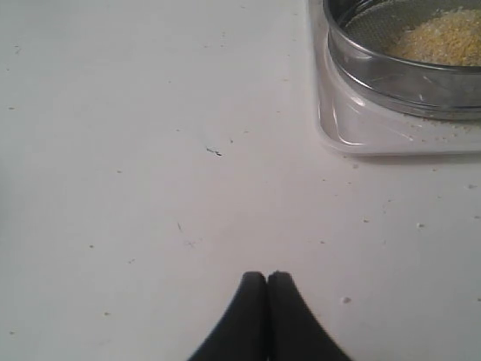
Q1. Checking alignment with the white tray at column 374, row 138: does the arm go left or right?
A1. right

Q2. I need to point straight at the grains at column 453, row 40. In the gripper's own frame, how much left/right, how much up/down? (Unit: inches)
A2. right: 6.0, then up: 2.4

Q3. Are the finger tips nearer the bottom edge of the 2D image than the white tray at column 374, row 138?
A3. yes

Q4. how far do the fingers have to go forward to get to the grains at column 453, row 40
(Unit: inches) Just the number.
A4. 10.3

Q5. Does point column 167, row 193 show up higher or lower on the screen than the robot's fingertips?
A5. higher

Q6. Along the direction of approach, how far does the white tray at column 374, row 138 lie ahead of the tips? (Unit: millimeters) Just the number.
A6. 206

